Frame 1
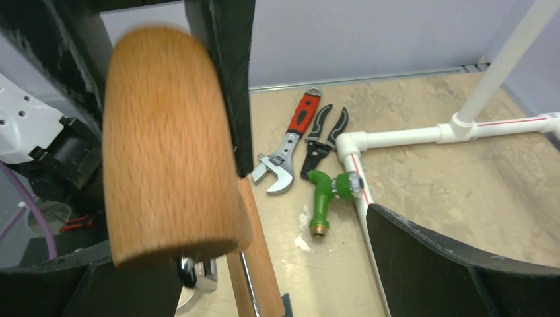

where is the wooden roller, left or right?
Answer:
Left.
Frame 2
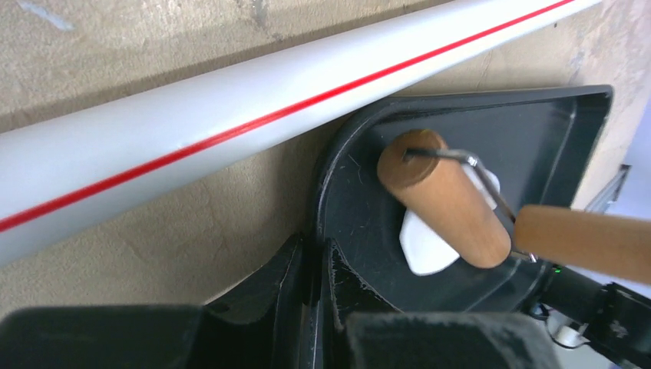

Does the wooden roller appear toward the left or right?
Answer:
Right.
